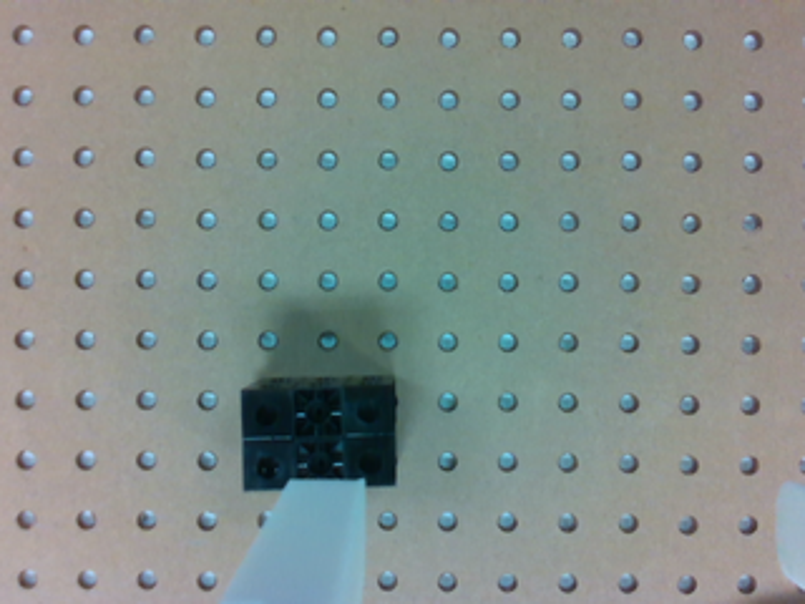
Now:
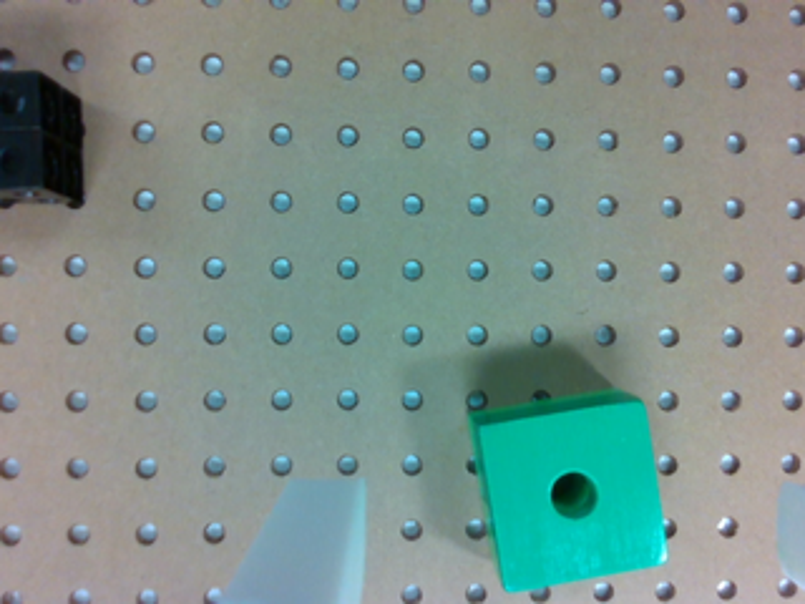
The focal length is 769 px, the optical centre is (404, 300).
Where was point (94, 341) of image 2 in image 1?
[403, 587]
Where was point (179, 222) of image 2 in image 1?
[477, 481]
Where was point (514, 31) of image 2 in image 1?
[782, 308]
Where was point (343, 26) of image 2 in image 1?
[625, 306]
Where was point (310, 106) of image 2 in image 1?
[594, 378]
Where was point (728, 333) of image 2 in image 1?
out of view
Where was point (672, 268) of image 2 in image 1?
out of view
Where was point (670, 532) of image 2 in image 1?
out of view
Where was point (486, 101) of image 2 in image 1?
[756, 372]
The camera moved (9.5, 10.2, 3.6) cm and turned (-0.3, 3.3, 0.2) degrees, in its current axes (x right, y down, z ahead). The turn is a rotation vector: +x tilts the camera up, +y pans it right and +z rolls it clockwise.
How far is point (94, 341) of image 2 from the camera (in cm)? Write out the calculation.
Same point in image 1: (403, 587)
Lens distortion: small
Corrected for the turn = (403, 587) rotated by (0.3, -3.3, -0.2) degrees = (360, 583)
Parallax in x = 360 − 94 = 266 px
Pixels from centre = 360 − 404 = -44 px
Depth = (focal length × move right − pixels from centre × move ahead) ÷ parallax = (769 × 9.5 − (-44) × 3.6) ÷ 266 = (7305.5 − (-158.4)) ÷ 266 = 7463.9 ÷ 266 = 28.1 cm
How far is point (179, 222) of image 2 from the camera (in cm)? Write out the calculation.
Same point in image 1: (477, 481)
Lens distortion: small
Corrected for the turn = (477, 481) rotated by (0.3, -3.3, -0.2) degrees = (433, 476)
Parallax in x = 433 − 179 = 254 px
Pixels from centre = 433 − 404 = 29 px
Depth = (focal length × move right − pixels from centre × move ahead) ÷ parallax = (769 × 9.5 − 29 × 3.6) ÷ 254 = (7305.5 − 104.4) ÷ 254 = 7201.1 ÷ 254 = 28.4 cm
